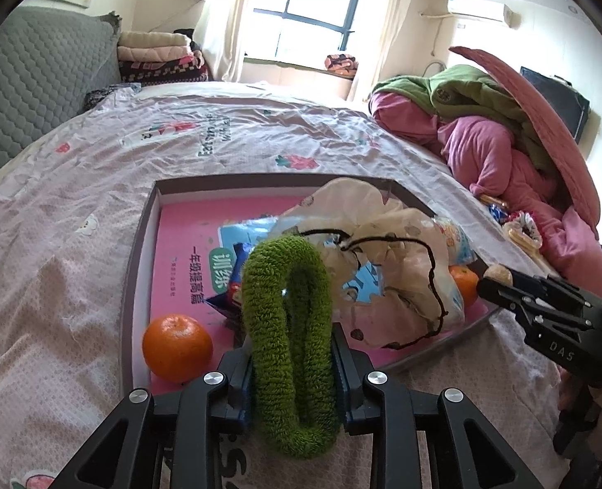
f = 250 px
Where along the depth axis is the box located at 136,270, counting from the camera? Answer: Around 14.3 centimeters
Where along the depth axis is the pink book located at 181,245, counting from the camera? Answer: Around 19.9 centimeters
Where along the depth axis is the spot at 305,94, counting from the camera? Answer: Around 126.3 centimeters
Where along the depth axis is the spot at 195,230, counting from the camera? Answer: Around 21.8 centimeters
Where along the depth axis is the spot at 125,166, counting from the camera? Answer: Around 28.1 centimeters
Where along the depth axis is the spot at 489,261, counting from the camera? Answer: Around 29.4 centimeters
